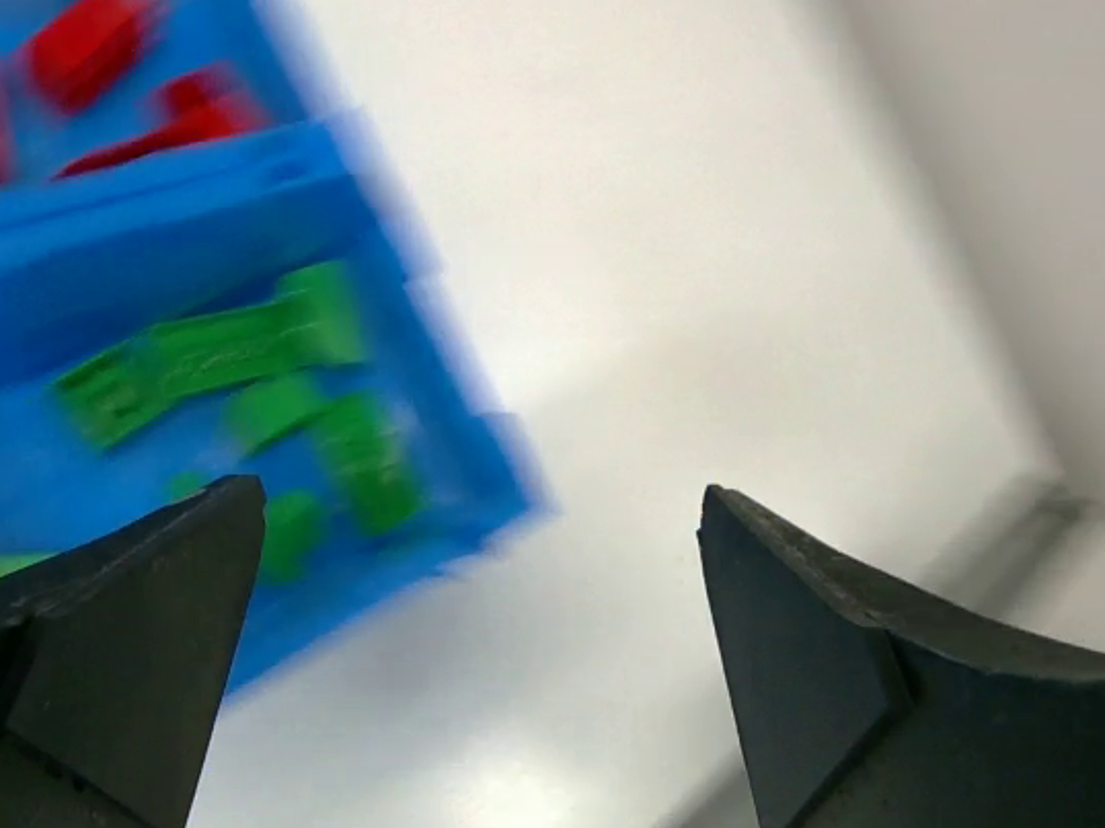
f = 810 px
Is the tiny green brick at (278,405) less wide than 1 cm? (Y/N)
N
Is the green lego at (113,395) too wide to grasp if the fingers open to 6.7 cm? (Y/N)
N
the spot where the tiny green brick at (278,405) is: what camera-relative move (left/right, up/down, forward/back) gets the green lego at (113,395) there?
right by 5.8 cm, down by 0.4 cm, forward by 3.4 cm
